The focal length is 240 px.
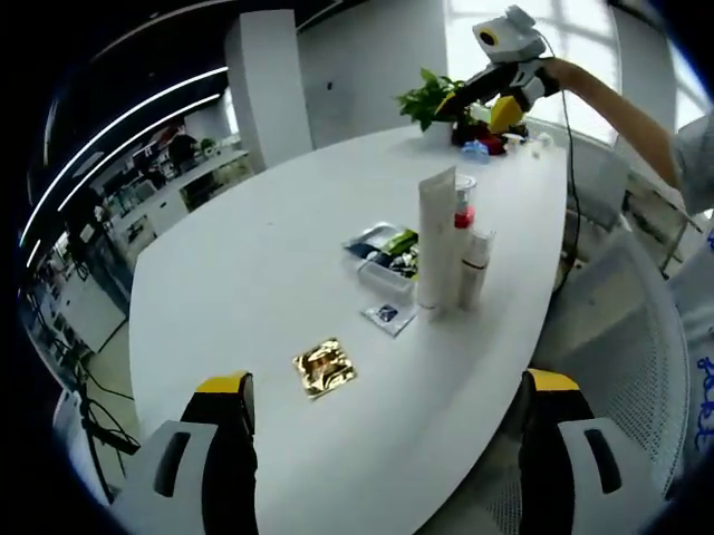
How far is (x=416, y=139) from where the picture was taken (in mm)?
1084

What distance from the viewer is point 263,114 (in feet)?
6.171

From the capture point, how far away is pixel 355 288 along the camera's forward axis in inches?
13.82

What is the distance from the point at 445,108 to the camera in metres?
0.263

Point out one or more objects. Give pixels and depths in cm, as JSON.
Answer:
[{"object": "worktop", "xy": [257, 256], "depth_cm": 43.7}]

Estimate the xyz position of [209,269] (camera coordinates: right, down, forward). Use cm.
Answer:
(-38.3, -1.2, 42.7)

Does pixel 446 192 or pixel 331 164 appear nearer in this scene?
pixel 446 192

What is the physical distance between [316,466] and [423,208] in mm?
266

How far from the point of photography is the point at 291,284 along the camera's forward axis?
0.368 meters

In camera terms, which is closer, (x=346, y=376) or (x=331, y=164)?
(x=346, y=376)

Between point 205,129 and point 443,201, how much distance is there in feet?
18.584

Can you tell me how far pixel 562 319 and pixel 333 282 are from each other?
0.356 metres

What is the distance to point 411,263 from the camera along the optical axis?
1.235 ft

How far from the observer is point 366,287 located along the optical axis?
350 millimetres

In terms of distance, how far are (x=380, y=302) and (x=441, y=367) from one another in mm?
123

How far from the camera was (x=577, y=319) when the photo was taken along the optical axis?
0.239m

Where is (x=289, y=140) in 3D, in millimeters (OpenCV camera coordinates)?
(-1080, -1585, 2326)

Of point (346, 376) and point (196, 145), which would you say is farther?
point (196, 145)
